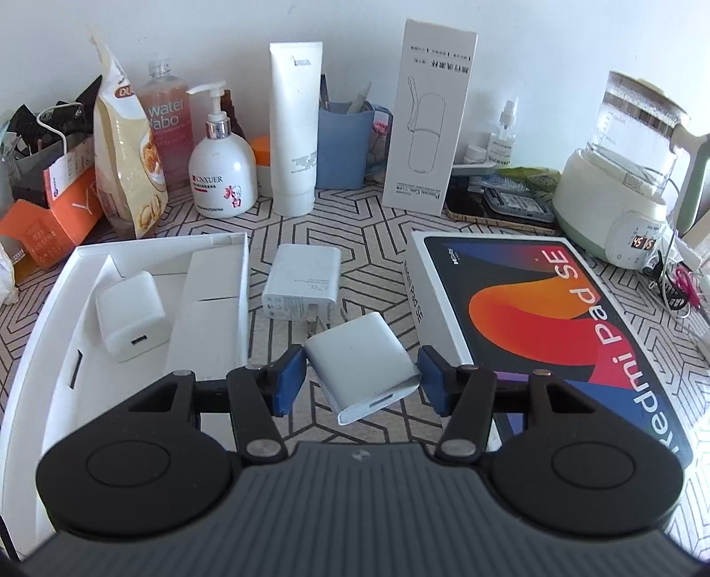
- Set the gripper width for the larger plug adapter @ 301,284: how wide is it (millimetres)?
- 53 millimetres
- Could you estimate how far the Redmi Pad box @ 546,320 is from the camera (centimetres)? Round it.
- 21 centimetres
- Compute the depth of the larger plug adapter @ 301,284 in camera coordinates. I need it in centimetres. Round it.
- 24 centimetres
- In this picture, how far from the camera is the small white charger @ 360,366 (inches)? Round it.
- 5 inches
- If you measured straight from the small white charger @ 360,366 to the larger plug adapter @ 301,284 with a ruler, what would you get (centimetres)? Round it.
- 12 centimetres
